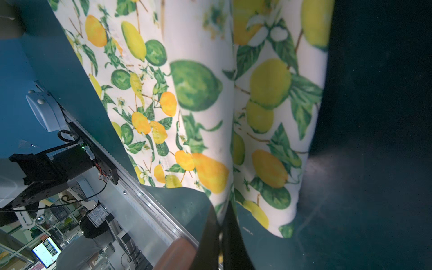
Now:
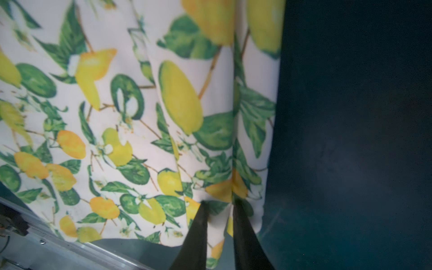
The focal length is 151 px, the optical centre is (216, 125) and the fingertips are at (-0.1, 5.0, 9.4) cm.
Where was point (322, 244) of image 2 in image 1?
[370, 256]
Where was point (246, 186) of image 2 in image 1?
[286, 170]
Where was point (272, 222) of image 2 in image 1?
[311, 214]
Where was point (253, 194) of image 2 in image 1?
[292, 177]
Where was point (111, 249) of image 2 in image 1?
[168, 213]
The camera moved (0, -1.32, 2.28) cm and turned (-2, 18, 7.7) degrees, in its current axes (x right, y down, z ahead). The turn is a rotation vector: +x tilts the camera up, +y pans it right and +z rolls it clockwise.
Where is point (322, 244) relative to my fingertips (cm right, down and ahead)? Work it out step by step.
Match in image 1: (370, 256)
Lens distortion: small
Without the rotation = (370, 256) rotated by (2, -18, -7.7) degrees = (304, 206)
Parallax in y = 206 − 244 = -38 px
Pixels from centre = 206 − 125 = 81 px
Depth = (focal length × move down − pixels from centre × move ahead) / parallax = (151 × (-1.32) − 81 × 2.28) / (-38) = (-199.32 − 184.68) / (-38) = -384 / (-38) = 10.1 cm
Right of the camera ≈ 7.1 cm
Down from the camera ≈ 7.5 cm
Offset = (right, down, depth) − fingertips = (7.1, 7.5, 10.1) − (-0.1, 5.0, 9.4) = (7.2, 2.5, 0.7) cm
Is that point where the fingertips would close? no
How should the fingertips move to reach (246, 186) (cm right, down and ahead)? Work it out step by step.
Match in image 1: (286, 170)
Lens distortion: small
Without the rotation = (286, 170) rotated by (2, -18, -7.7) degrees = (238, 155)
Parallax in y = 155 − 186 = -31 px
Pixels from centre = 155 − 125 = 30 px
Depth = (focal length × move down − pixels from centre × move ahead) / parallax = (151 × (-1.32) − 30 × 2.28) / (-31) = (-199.32 − 68.4) / (-31) = -267.72 / (-31) = 8.6 cm
Right of the camera ≈ 1.7 cm
Down from the camera ≈ 3.3 cm
Offset = (right, down, depth) − fingertips = (1.7, 3.3, 8.6) − (-0.1, 5.0, 9.4) = (1.8, -1.7, -0.8) cm
Is that point where the fingertips would close? no
